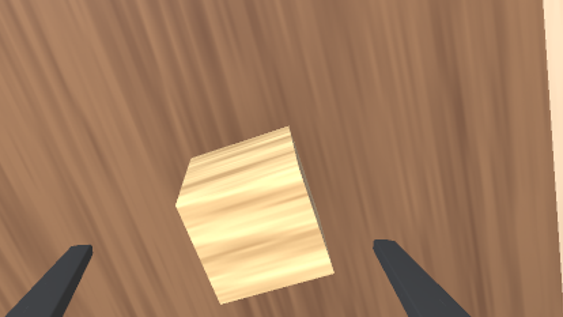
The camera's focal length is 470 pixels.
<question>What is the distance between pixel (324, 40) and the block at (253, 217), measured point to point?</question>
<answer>0.079 m</answer>
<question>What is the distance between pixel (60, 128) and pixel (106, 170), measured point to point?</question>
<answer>0.028 m</answer>
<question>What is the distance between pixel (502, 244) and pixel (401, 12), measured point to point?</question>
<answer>0.121 m</answer>
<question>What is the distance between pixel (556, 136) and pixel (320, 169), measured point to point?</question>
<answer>0.102 m</answer>
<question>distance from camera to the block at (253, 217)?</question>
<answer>0.171 m</answer>
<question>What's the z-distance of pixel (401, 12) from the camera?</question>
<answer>0.193 m</answer>
